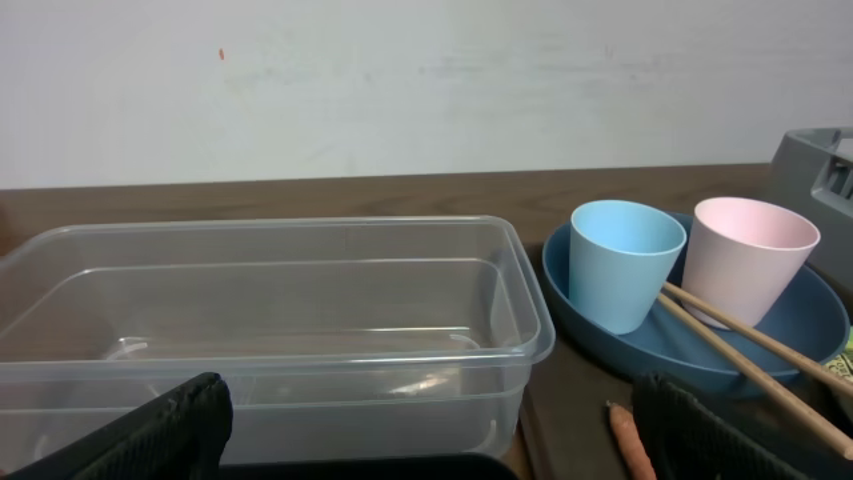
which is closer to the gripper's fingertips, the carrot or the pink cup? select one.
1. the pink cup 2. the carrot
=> 2.
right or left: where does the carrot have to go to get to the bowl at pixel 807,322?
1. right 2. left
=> 1.
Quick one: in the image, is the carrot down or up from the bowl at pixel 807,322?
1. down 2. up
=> 1.
